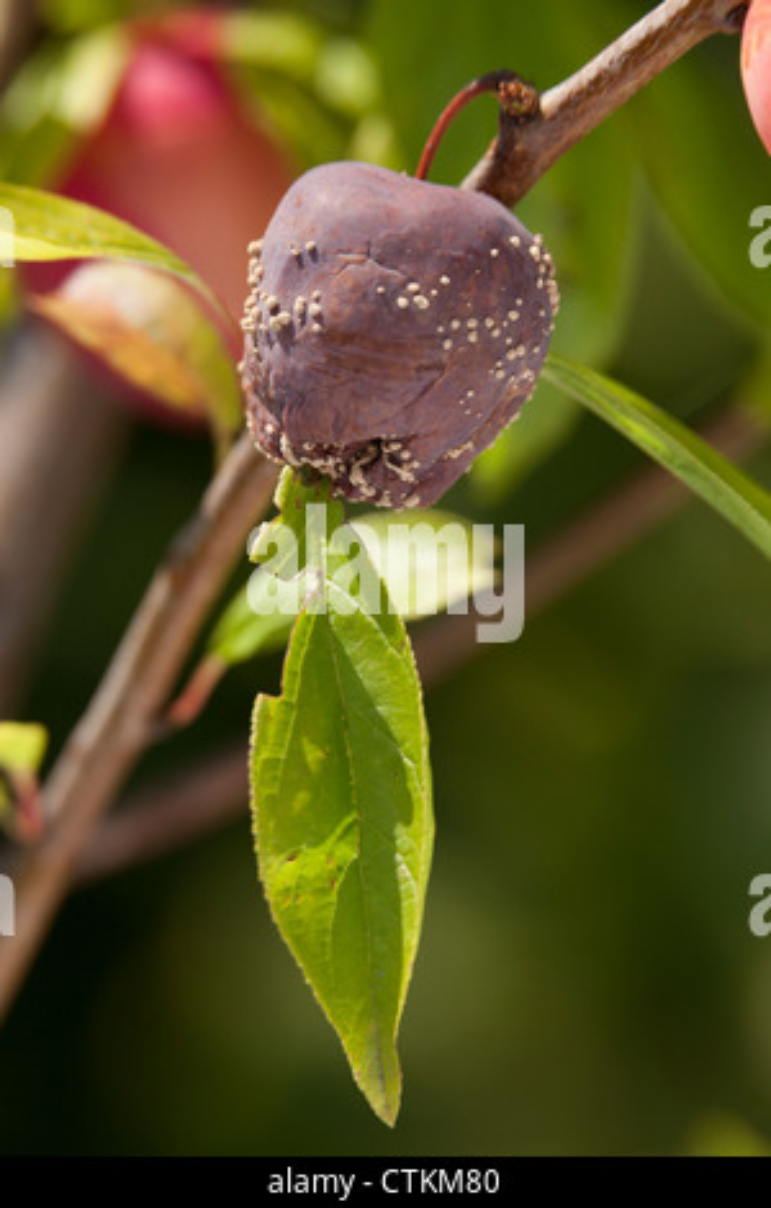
What width must the gripper clear to close on the green leaf at (345, 810), in cm? -> ~1.9 cm
open gripper how much for the brown fruit, in cm? -> ~3.4 cm
Measure the straight-line distance from the green leaf at (345, 810) to the brown fruit at (391, 330). Answer in cm. -> ~5.9 cm
How long is the green leaf at (345, 810) physically, in cm? -> ~7.0 cm
